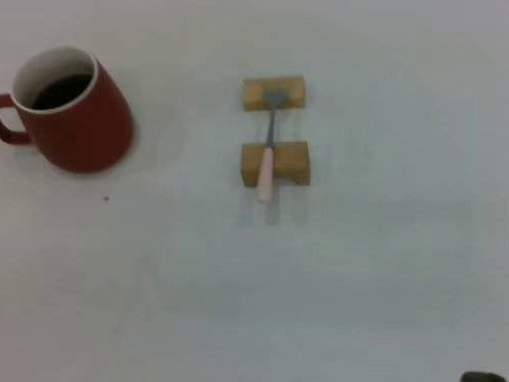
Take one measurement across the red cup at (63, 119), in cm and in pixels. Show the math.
Physical span ≈ 9.4 cm
Opposite edges: (37, 147), (108, 75)
Span in pixels = sqrt((108 - 37)^2 + (147 - 75)^2) = 101 px
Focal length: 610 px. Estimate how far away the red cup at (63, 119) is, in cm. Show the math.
Distance = focal length * physical span / span in pixels = 610 * 9.4 / 101 = 56.8 cm
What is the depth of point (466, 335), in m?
0.501
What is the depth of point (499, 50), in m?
0.651
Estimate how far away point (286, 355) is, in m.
0.503
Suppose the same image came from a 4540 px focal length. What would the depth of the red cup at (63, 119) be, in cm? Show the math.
Distance = focal length * physical span / span in pixels = 4540 * 9.4 / 101 = 422.5 cm
